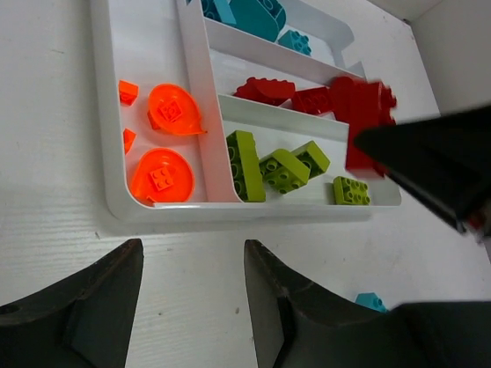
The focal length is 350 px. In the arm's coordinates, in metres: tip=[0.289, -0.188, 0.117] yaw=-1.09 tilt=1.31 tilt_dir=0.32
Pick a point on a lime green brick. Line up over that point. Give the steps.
Lime green brick: pixel (247, 177)
Spot straight below the gripper: (118, 284)
Error right in the picture ≈ 0.088 m
Error up in the picture ≈ 0.089 m
Picture right, in the arm's axes = (cos(yaw), sin(yaw)) = (cos(-1.09), sin(-1.09)) = (0.462, -0.887)
Picture up, in the arm's axes = (-sin(yaw), cos(yaw)) = (0.887, 0.462)
Move = error right × picture right + error up × picture up = 0.088 × (0.462, -0.887) + 0.089 × (0.887, 0.462) = (0.120, -0.037) m
Goal = tip + move = (0.289, -0.188) + (0.120, -0.037) = (0.409, -0.225) m
Length of the move = √(0.120² + (-0.037)²) = 0.126 m
Lined up before the move (within 0.02 m)? 0.126 ≥ 0.02, so no
